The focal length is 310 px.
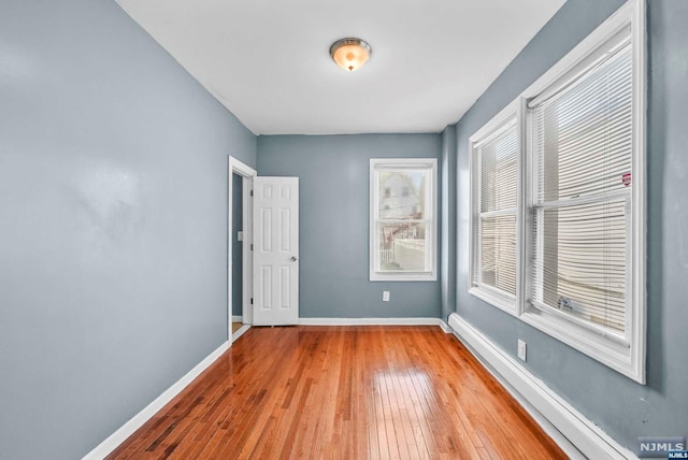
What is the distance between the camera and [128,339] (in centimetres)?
197

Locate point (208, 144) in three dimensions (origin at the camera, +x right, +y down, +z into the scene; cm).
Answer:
(-133, -84, 305)

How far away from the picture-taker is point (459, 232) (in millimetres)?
3891

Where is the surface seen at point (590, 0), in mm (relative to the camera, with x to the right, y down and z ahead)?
(1312, -1220, 1660)

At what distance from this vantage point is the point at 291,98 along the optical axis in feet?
10.5

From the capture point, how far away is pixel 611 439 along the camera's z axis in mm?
1523

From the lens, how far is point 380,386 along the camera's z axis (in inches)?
102

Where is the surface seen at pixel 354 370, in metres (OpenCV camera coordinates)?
(0.10, 1.31, 2.91)

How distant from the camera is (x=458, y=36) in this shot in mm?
2191

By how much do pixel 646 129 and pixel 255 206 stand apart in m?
3.83

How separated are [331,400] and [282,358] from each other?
38.9 inches

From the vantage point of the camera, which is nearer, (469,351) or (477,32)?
(477,32)

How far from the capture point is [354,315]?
436cm

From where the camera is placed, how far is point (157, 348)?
2.25 meters

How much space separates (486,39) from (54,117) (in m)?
2.65

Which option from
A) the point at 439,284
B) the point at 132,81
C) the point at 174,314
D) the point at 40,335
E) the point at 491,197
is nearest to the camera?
the point at 40,335

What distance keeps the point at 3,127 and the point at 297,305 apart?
11.2 ft

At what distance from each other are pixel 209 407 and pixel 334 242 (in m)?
2.52

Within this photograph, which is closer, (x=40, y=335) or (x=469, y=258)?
(x=40, y=335)

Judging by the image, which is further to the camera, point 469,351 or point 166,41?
point 469,351

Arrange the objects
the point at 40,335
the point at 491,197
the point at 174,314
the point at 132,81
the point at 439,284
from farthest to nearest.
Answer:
1. the point at 439,284
2. the point at 491,197
3. the point at 174,314
4. the point at 132,81
5. the point at 40,335

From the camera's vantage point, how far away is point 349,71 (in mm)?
2473

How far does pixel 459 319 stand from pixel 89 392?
3.38 meters
